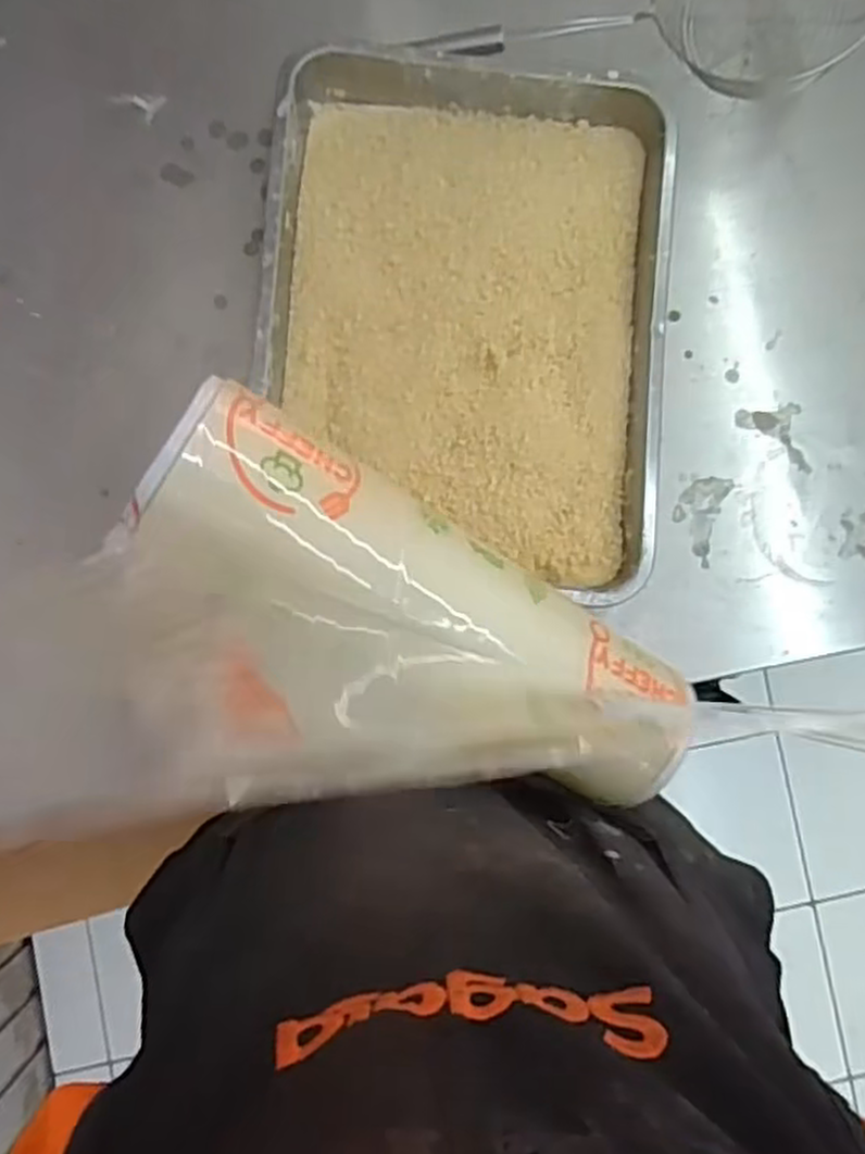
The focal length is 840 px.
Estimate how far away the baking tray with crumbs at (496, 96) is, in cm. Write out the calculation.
Opposite edges: (588, 77), (588, 608)
Actual span ≈ 39.3 cm
Apparent span = 608 - 77 = 531 px
Distance from the camera = focal length · actual span / apparent span = 840 · 39.3 / 531 = 62.2 cm
